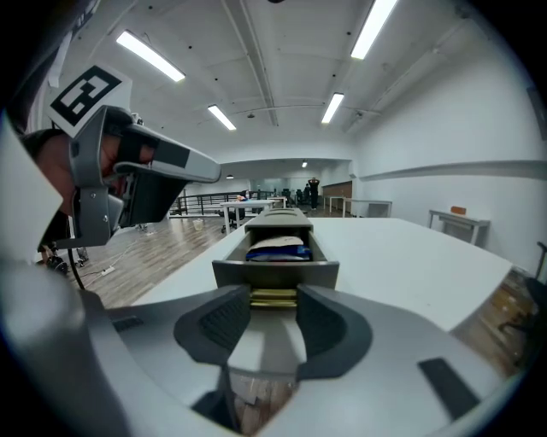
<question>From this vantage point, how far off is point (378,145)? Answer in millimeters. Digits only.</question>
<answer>2535</answer>
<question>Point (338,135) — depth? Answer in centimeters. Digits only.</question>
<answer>368.4</answer>
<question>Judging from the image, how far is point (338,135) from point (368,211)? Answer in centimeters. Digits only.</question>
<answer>275.6</answer>
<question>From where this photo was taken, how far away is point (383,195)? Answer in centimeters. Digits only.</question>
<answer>277.6</answer>
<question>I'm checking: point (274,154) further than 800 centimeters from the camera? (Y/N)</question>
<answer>N</answer>
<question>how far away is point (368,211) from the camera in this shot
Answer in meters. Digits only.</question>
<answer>3.494</answer>
